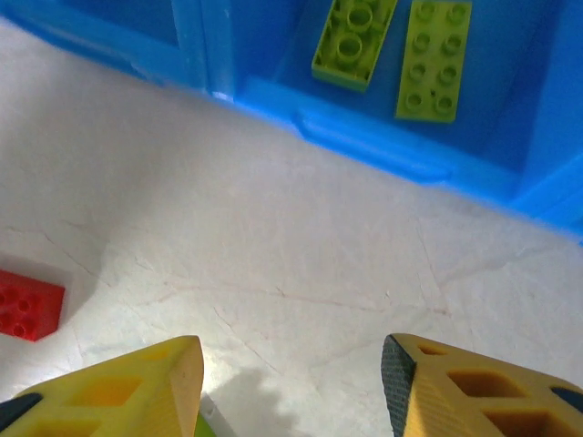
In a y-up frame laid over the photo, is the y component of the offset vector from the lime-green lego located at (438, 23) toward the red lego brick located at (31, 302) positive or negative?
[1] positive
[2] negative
2

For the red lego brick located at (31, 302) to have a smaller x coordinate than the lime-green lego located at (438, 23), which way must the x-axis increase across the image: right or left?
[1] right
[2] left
1

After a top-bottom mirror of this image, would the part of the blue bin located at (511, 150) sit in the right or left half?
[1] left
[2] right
2

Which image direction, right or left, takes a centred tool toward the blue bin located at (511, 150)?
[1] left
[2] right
2

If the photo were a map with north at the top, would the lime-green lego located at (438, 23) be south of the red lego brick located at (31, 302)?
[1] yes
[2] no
2

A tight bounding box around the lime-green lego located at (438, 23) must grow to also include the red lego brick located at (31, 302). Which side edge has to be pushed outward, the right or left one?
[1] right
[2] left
2

